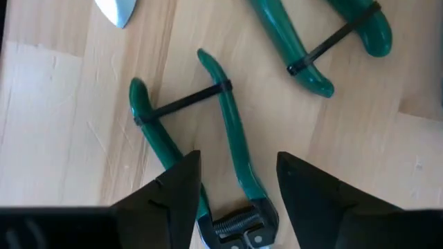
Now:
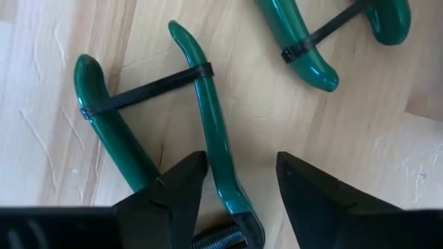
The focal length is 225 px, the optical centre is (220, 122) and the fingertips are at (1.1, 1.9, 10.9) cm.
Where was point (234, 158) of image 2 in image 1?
[251, 155]
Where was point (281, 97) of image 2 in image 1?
[289, 103]
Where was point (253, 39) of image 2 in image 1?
[263, 58]
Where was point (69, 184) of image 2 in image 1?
[122, 176]
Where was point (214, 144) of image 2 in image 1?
[234, 144]
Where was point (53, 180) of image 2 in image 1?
[110, 174]
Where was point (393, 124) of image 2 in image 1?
[388, 122]
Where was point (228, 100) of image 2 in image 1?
[245, 108]
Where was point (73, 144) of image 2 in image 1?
[124, 147]
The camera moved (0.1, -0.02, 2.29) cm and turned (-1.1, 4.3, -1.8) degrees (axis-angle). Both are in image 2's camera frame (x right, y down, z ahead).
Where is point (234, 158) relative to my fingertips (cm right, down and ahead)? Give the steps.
In image 1: (251, 155)
Lens distortion: small
Corrected for the turn = (251, 155) rotated by (1.1, -4.3, 1.8) degrees = (233, 151)
Shift in y = 151 - 158 = -7 px, too small to triangulate
Depth by eye ≈ 9.9 cm
Right of the camera = (x - centre x) × depth / focal length = (234 - 220) × 9.9 / 225 = 0.6 cm
Down from the camera = (y - centre y) × depth / focal length = (158 - 122) × 9.9 / 225 = 1.6 cm
Offset = (right, down, depth) - fingertips = (0.6, 1.6, 9.9) - (1.1, 1.9, 10.9) = (-0.5, -0.3, -1.0) cm
Between the fingers? yes
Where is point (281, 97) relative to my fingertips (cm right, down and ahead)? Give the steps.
In image 1: (289, 103)
Lens distortion: small
Corrected for the turn = (289, 103) rotated by (1.1, -4.3, 1.8) degrees = (272, 101)
Shift in x = 272 - 281 = -9 px, too small to triangulate
Depth by eye ≈ 9.7 cm
Right of the camera = (x - centre x) × depth / focal length = (281 - 220) × 9.7 / 225 = 2.6 cm
Down from the camera = (y - centre y) × depth / focal length = (97 - 122) × 9.7 / 225 = -1.1 cm
Offset = (right, down, depth) - fingertips = (2.6, -1.1, 9.7) - (1.1, 1.9, 10.9) = (1.5, -3.0, -1.2) cm
Between the fingers? no
